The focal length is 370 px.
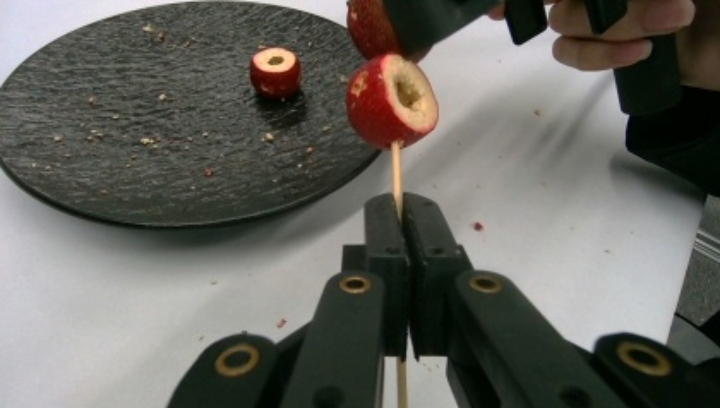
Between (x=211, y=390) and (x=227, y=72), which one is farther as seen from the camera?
(x=227, y=72)

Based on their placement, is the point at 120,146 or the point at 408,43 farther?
the point at 120,146

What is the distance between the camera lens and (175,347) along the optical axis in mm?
139

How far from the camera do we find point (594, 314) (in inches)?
6.40

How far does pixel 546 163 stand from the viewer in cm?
22.6

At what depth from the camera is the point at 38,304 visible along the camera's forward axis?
143 millimetres

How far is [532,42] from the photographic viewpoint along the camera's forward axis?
33.1 cm

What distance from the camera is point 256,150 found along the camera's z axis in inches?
7.64

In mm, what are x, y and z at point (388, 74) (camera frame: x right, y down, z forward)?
(7, -32, 93)

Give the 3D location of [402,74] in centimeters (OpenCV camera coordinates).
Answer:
(1.1, -3.4, 9.6)

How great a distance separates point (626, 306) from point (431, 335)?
0.138 metres

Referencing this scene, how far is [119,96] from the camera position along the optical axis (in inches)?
8.20

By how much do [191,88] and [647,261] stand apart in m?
0.267

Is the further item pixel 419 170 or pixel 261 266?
pixel 419 170

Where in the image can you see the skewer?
(395,174)

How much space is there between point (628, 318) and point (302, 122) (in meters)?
0.186

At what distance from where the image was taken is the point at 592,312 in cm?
16.3

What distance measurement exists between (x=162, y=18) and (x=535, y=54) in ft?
0.964
